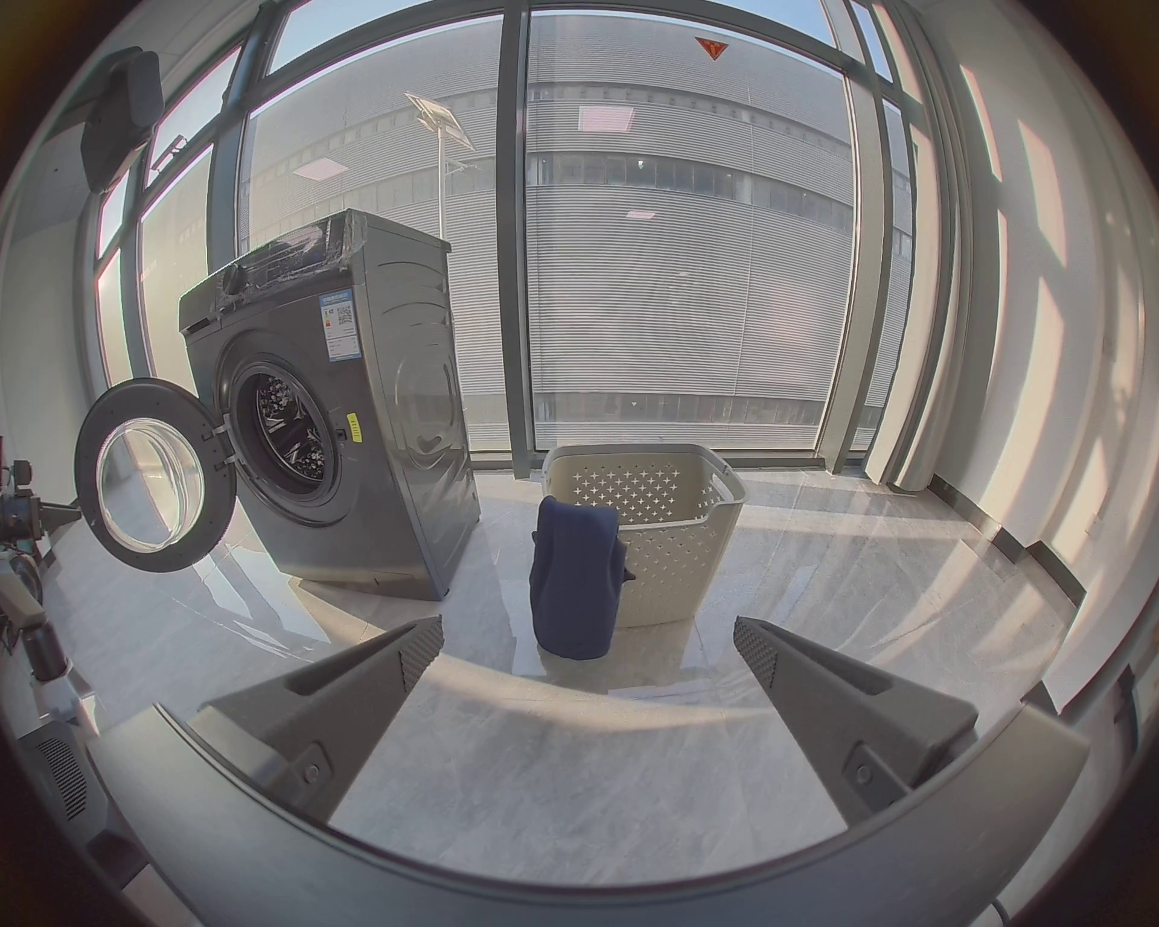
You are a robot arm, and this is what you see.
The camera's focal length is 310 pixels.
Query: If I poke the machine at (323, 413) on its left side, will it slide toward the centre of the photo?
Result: Yes
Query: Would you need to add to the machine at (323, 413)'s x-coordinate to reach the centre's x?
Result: Yes
